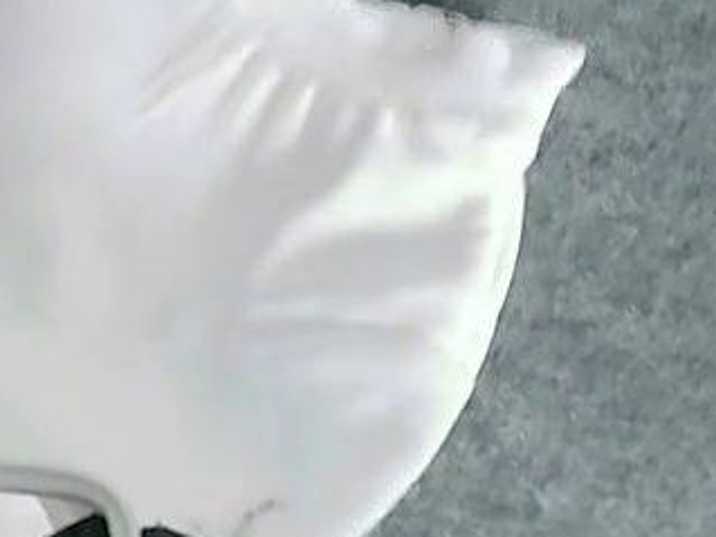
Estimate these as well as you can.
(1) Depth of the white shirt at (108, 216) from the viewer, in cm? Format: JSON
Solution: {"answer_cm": 21.4}
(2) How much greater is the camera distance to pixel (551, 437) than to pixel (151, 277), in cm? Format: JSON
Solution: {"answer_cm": 4.6}
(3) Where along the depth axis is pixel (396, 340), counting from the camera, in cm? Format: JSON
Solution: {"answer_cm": 21.7}
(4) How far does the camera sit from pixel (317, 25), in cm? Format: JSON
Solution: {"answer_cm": 22.9}
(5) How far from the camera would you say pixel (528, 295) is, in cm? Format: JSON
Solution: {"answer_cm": 26.3}
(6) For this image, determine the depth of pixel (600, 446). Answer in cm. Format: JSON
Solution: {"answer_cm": 26.1}
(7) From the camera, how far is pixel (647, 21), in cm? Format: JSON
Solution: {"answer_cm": 27.0}
